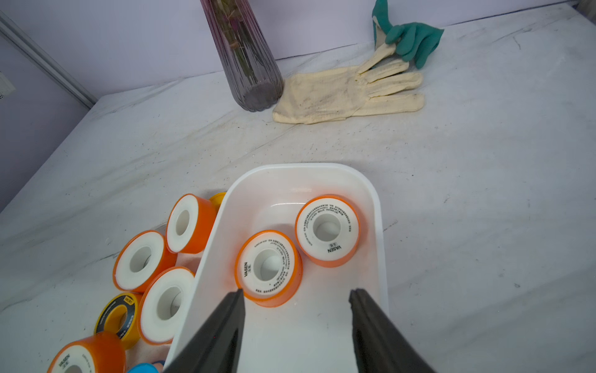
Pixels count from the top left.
To close the horizontal gap between the cream glove at [338, 93] and the gripper by moving only the gripper, should it be shifted right or left?
=> Right.
Calling sorted(objects, key=lambda o: o.y) on pixel coordinates with y pointing down, which is last, the teal glove at [416, 35] or the cream glove at [338, 93]?
=> The cream glove.
Which has less clearance from the photo's bottom edge, the cream glove at [338, 93] or the teal glove at [416, 35]?
=> The cream glove.
If a marble started at the teal glove at [416, 35] and rolled straight toward the right edge of the photo, would it cross the photo's centre line?
=> No.
